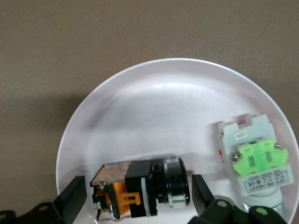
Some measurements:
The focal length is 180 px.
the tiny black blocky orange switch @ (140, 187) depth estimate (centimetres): 12.2
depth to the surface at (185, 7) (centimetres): 13.9
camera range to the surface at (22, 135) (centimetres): 15.5
